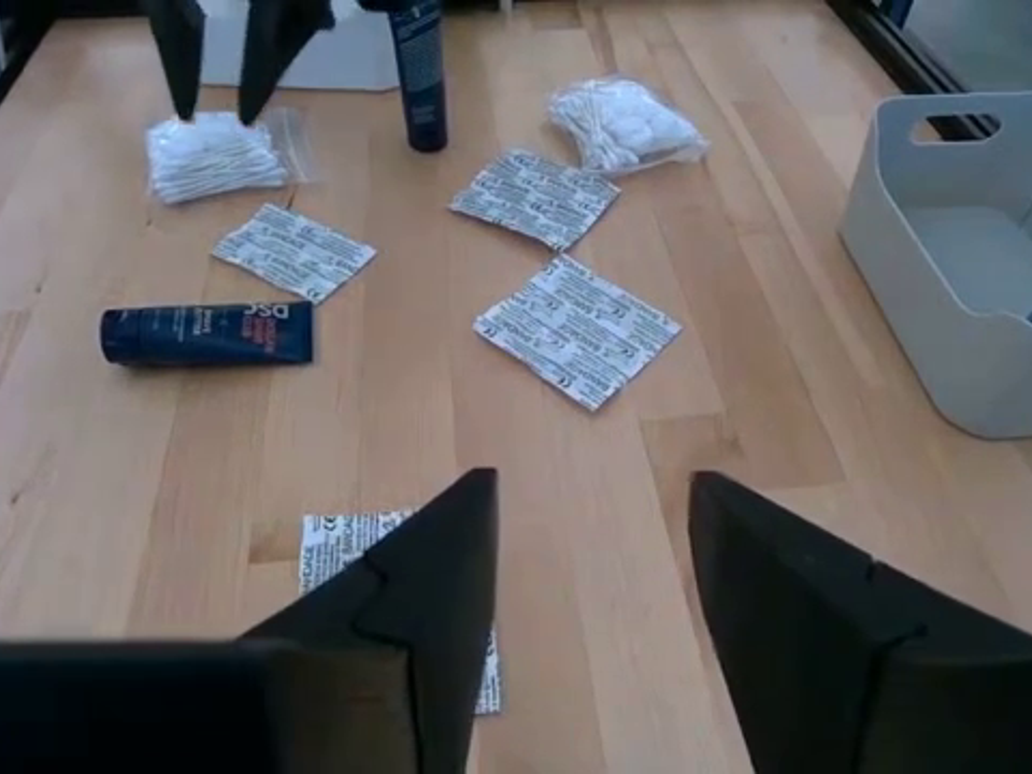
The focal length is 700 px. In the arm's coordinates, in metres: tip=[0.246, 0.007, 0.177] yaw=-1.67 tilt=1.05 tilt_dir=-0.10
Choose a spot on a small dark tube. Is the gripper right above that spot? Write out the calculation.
Small dark tube: at (241, 334)
Where the gripper would land: (562, 765)
Error right in the image: about -0.166 m
Error up in the image: about 0.202 m
Image right, in the arm's axes = (cos(yaw), sin(yaw)) = (cos(-1.67), sin(-1.67)) = (-0.099, -0.995)
Image up, in the arm's axes = (-sin(yaw), cos(yaw)) = (0.995, -0.099)
Move = error right * image right + error up * image up = -0.166 * (-0.099, -0.995) + 0.202 * (0.995, -0.099) = (0.217, 0.145) m
Goal = tip + move = (0.246, 0.007) + (0.217, 0.145) = (0.463, 0.152) m
Length of the move = sqrt(0.217^2 + 0.145^2) = 0.261 m
Lined up (within 0.02 m)? 0.261 >= 0.02, so no
